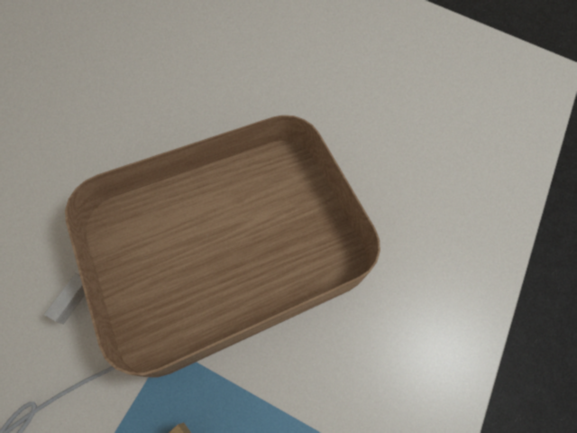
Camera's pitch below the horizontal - 65°
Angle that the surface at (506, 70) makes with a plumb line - 90°
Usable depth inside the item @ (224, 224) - 6.0 centimetres
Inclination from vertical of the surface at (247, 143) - 0°
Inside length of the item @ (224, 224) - 34.5 centimetres
